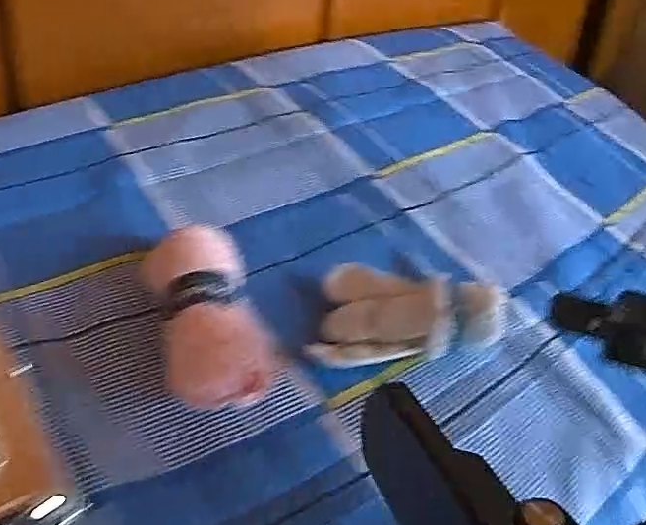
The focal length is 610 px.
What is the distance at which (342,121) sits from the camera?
0.569m

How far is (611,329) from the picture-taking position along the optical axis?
9.46 inches

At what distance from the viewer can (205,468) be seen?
293 mm

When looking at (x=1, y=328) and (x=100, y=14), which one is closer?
(x=1, y=328)

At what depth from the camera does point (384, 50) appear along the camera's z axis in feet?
2.328

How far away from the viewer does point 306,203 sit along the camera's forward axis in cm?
47.1

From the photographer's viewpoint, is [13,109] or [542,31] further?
[542,31]

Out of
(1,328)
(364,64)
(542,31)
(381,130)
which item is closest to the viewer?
(1,328)

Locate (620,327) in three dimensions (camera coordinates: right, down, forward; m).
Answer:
(0.131, 0.029, 0.237)

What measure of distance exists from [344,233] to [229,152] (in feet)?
0.416

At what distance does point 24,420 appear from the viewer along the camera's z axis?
0.606 feet

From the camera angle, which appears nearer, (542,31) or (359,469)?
(359,469)

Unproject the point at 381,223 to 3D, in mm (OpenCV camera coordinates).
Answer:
(46, -29, 470)

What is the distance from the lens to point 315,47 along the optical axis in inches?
26.83

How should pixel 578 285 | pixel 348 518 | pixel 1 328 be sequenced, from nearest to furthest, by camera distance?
pixel 348 518 < pixel 1 328 < pixel 578 285

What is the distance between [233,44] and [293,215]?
0.286 m

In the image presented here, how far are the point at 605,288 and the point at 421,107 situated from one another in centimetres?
27.2

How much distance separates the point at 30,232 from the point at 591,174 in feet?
1.759

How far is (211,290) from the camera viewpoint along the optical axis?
33.7 cm

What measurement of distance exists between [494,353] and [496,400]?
3.9 cm

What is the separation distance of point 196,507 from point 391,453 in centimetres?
20.2

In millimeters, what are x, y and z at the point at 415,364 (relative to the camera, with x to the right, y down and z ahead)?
(60, 63, 373)

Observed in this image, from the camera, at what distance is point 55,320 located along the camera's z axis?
33.9cm
